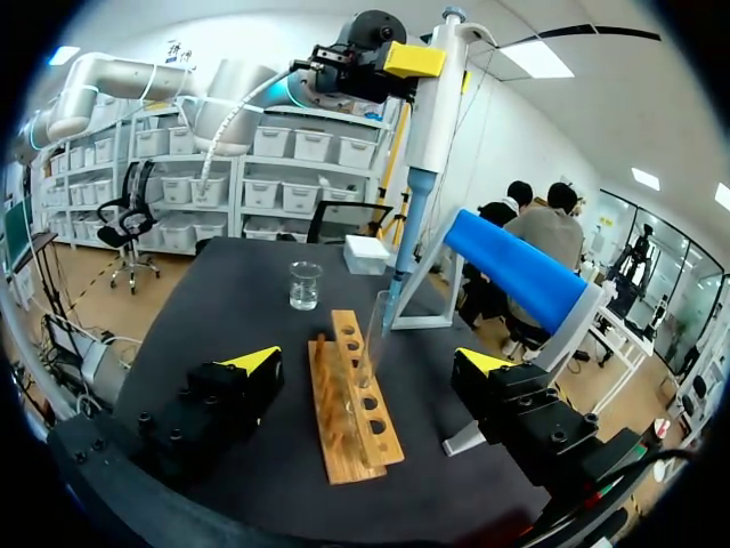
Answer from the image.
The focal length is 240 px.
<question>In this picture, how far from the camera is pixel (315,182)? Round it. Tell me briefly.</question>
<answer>Looks like 206 cm.</answer>
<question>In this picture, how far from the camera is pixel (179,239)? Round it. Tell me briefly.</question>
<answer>Looks like 160 cm.</answer>
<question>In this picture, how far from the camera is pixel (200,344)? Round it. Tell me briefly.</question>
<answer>Looks like 32 cm.</answer>
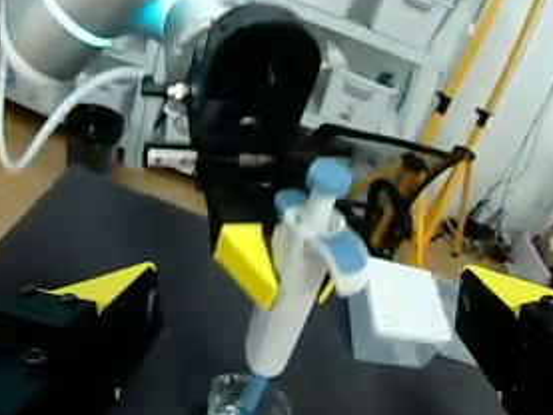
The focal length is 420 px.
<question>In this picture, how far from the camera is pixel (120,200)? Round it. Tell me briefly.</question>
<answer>Looks like 58 cm.</answer>
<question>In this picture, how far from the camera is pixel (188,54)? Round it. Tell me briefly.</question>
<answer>Looks like 30 cm.</answer>
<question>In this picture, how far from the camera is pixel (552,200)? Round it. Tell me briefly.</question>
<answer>Looks like 229 cm.</answer>
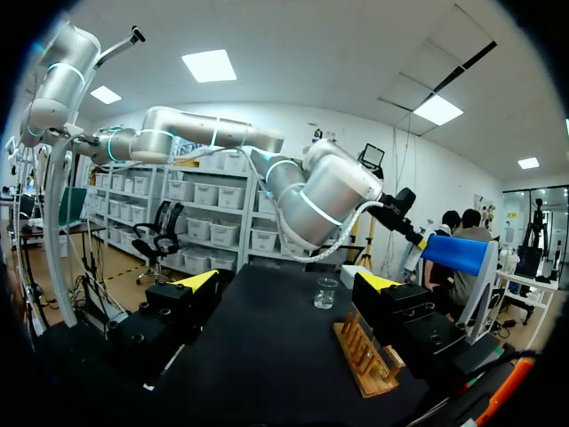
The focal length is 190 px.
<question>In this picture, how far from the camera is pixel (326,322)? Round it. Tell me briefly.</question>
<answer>Looks like 43 cm.</answer>
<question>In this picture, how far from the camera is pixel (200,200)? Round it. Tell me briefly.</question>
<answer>Looks like 204 cm.</answer>
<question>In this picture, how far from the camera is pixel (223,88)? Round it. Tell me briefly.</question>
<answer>Looks like 222 cm.</answer>
